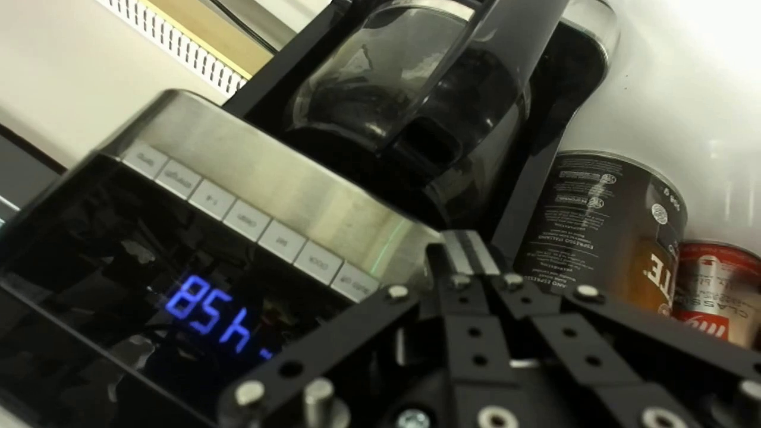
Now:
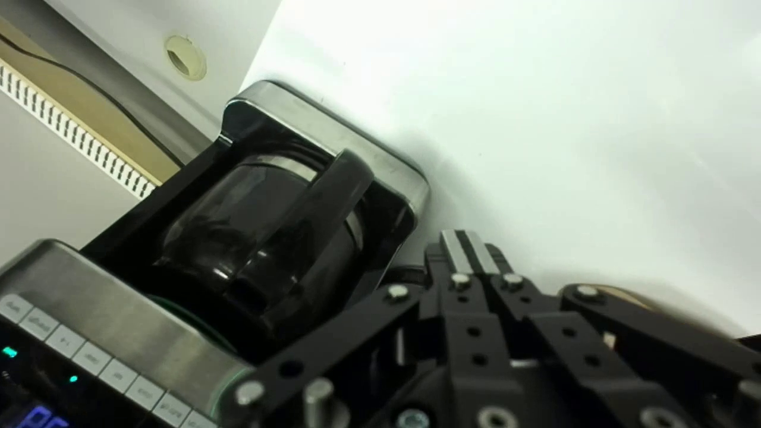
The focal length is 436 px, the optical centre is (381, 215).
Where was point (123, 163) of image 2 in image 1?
[214, 59]
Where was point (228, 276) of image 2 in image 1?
[385, 131]
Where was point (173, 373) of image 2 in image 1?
[348, 241]
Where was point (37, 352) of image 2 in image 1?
[180, 212]
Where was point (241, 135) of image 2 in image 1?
out of view
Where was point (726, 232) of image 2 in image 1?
out of view
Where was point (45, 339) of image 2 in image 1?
[188, 197]
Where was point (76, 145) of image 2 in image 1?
[164, 45]
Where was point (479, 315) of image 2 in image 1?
on the gripper
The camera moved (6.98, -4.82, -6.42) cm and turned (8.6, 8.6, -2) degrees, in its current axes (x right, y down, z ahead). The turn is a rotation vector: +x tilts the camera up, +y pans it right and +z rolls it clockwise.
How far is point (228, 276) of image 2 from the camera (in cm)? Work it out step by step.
In image 1: (385, 131)
Lens distortion: small
Corrected for the turn = (385, 131) rotated by (-8.6, -8.6, 2) degrees = (321, 196)
Parallax in x = 321 - 228 = 93 px
Pixels from centre = 321 - 381 = -60 px
Depth = (focal length * move right - pixels from centre * move ahead) / parallax = (436 * 6.98 - (-60) * (-6.42)) / 93 = (3043.28 - 385.2) / 93 = 2658.08 / 93 = 28.6 cm
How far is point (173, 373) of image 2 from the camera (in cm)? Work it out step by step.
In image 1: (348, 241)
Lens distortion: small
Corrected for the turn = (348, 241) rotated by (-8.6, -8.6, 2) degrees = (277, 307)
Parallax in x = 277 - 173 = 104 px
Pixels from centre = 277 - 381 = -104 px
Depth = (focal length * move right - pixels from centre * move ahead) / parallax = (436 * 6.98 - (-104) * (-6.42)) / 104 = (3043.28 - 667.68) / 104 = 2375.6 / 104 = 22.8 cm
